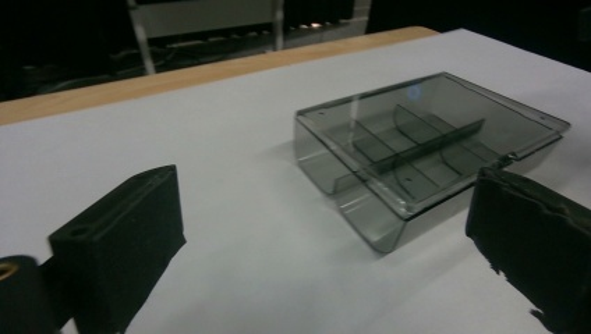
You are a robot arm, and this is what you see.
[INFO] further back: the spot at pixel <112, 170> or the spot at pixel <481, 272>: spot at pixel <112, 170>
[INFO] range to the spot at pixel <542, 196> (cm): 7.1
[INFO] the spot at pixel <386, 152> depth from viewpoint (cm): 25.6
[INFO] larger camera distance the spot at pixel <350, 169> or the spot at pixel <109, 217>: spot at pixel <350, 169>
